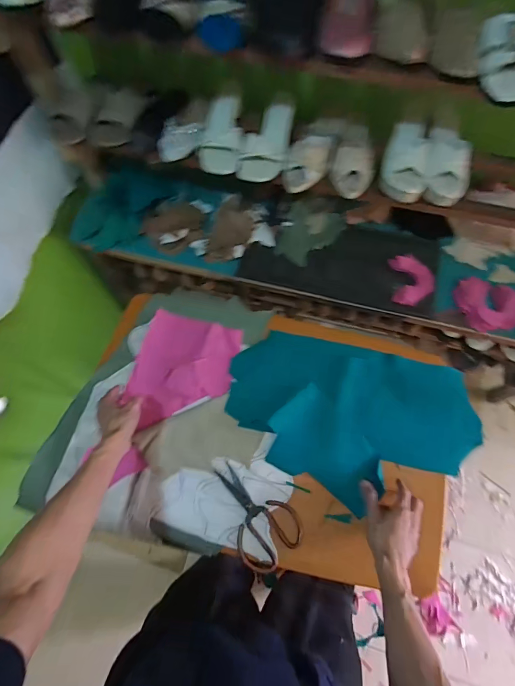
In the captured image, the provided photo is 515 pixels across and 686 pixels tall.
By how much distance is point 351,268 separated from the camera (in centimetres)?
128.3

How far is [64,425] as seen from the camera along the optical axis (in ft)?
2.29

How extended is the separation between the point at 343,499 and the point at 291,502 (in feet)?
0.32

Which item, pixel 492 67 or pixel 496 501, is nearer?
pixel 492 67

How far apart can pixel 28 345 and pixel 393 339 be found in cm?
124.7

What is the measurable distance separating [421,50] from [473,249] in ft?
2.15

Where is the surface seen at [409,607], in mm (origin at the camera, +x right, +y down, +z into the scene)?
(196, 341, 451)

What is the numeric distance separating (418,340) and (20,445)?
1430 mm

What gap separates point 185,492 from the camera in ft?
2.19

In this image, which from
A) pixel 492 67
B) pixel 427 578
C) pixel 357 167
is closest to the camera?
pixel 492 67

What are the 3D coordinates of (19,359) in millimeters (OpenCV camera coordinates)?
(-724, 52, 1063)

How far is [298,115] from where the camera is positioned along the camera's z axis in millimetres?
840

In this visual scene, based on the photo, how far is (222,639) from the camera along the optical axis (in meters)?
0.38

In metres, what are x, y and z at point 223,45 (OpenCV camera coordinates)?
(-0.052, -0.461, 0.542)

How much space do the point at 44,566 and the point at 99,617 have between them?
1341 millimetres

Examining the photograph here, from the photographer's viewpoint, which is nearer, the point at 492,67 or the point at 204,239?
the point at 492,67

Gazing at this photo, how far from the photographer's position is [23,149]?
84.7cm

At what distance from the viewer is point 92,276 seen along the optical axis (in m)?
1.18

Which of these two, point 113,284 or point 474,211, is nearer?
point 474,211

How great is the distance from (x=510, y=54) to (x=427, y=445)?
0.65 metres

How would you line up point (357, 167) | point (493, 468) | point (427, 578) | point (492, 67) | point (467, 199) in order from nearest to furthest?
point (492, 67), point (427, 578), point (357, 167), point (467, 199), point (493, 468)

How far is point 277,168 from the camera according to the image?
2.464ft

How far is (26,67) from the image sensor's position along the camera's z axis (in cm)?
77.2
